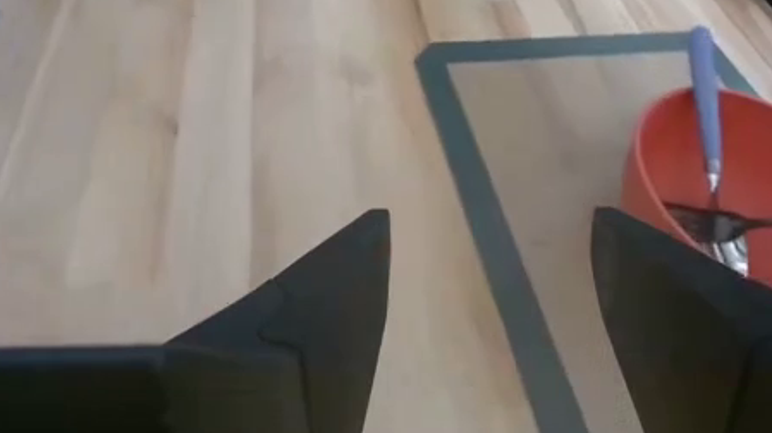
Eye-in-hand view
Q: To get the bowl seen at (759, 210) onto the blue-handled utensil seen at (702, 105), is the required image direction down or up?
A: up
Q: As pictured, are the gripper fingers to the right or the left of the bowl seen at (759, 210)?
A: left
Q: Is the blue-handled utensil seen at (702, 105) left or right of the fingertips from this viewpoint?
A: right
